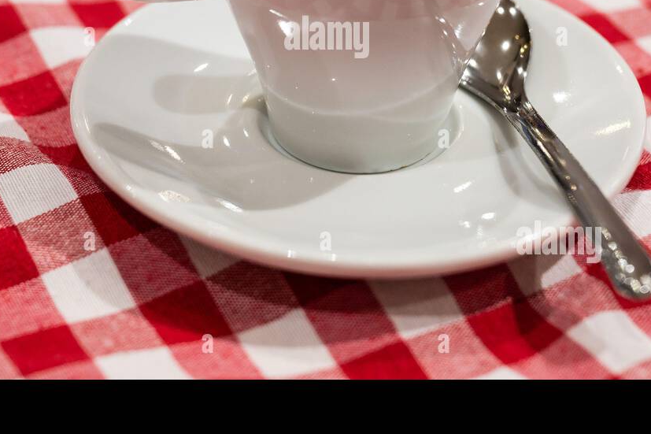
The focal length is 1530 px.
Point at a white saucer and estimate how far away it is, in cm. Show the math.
Position in the image: (325, 217)
Endpoints: (75, 135), (636, 165)
Apparent size = √((636 − 75)² + (165 − 135)²) = 562 px
Physical size ≈ 11.4 cm
Depth = focal length × physical size / apparent size = 1530 × 11.4 / 562 = 31.0 cm
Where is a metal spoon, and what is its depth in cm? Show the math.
Position in the image: (566, 170)
Endpoints: (484, 33), (648, 297)
Apparent size = √((648 − 484)² + (297 − 33)²) = 311 px
Physical size ≈ 6.2 cm
Depth = focal length × physical size / apparent size = 1530 × 6.2 / 311 = 30.5 cm
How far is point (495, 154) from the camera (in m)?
0.316
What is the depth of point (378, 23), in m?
0.295
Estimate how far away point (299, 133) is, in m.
0.316
